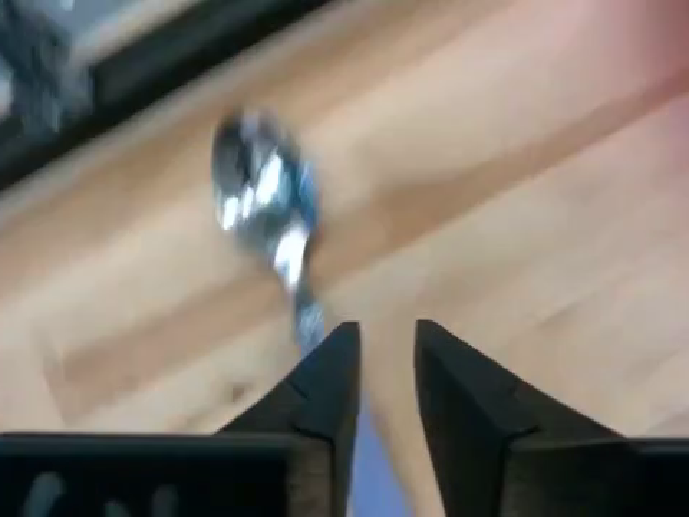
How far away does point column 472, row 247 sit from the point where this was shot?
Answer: 16.4 cm
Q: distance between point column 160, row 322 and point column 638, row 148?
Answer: 18.5 cm
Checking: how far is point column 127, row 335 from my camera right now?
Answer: 17.7 cm
